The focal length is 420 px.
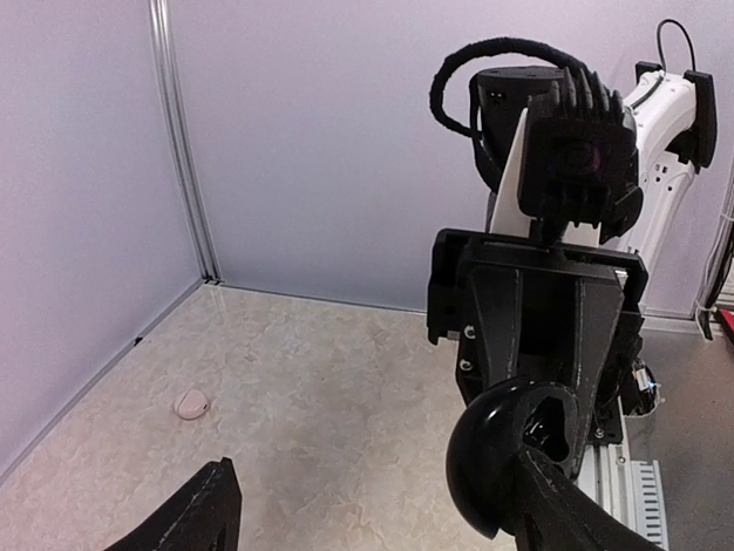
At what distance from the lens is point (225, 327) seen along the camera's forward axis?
705 mm

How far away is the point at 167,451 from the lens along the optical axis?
46.7 centimetres

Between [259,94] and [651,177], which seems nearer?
[651,177]

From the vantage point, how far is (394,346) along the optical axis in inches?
24.96

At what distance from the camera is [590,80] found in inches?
4.12

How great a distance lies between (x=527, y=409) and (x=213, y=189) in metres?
0.821

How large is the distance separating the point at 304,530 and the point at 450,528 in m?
0.153

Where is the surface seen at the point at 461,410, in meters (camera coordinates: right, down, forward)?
(0.122, 0.176, 0.510)

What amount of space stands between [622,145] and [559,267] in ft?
0.202

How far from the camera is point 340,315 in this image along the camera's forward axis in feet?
2.348

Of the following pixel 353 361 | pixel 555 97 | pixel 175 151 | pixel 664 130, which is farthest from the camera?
pixel 175 151

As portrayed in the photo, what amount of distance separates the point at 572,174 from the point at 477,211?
55.6 cm

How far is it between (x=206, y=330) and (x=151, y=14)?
0.620 meters

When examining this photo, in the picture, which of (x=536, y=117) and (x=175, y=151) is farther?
(x=175, y=151)

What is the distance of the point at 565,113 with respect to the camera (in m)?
0.104

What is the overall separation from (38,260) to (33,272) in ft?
0.066

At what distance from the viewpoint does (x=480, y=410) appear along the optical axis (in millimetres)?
101

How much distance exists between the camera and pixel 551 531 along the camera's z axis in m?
0.069

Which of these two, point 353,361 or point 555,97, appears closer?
point 555,97

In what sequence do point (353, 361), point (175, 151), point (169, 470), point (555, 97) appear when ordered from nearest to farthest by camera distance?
1. point (555, 97)
2. point (169, 470)
3. point (353, 361)
4. point (175, 151)

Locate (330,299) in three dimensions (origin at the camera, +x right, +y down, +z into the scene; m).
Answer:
(-0.076, 0.049, 0.849)

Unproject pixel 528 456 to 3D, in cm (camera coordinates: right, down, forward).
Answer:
(3.8, 4.3, 8.7)

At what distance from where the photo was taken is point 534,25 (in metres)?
0.486
